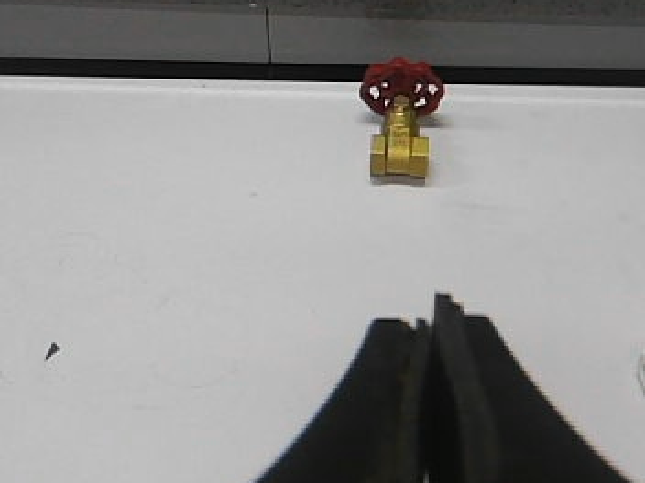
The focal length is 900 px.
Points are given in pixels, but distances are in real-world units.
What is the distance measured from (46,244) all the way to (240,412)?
0.516 feet

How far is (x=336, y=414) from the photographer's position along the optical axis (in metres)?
0.096

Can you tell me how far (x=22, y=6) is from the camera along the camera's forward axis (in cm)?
59.1

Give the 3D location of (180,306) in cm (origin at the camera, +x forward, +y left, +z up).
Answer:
(46.6, 7.0, -3.2)

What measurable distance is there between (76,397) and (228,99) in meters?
0.238

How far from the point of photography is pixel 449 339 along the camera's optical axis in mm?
116

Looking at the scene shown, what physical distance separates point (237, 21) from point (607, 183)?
0.856 feet

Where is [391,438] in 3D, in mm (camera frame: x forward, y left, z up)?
(90, -7, -19)

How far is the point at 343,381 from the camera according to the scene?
0.106m

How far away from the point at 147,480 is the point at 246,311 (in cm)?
9.7

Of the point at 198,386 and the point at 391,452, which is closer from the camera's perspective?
the point at 391,452

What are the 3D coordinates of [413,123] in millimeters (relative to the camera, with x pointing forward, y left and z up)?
(538, -55, 71)

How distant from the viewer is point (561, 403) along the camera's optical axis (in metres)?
0.417

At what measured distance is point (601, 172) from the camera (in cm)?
53.3

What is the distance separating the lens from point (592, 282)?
1.537ft

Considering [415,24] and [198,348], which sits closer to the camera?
[198,348]

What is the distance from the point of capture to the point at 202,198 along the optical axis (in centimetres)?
52.6

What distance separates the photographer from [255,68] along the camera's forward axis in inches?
24.37

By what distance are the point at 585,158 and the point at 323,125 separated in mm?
167

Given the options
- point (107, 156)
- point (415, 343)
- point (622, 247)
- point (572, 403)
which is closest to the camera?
point (415, 343)

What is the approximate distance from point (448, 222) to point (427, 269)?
0.040 m

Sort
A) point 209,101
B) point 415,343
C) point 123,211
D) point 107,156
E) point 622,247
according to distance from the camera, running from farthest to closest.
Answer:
point 209,101 > point 107,156 > point 123,211 > point 622,247 > point 415,343
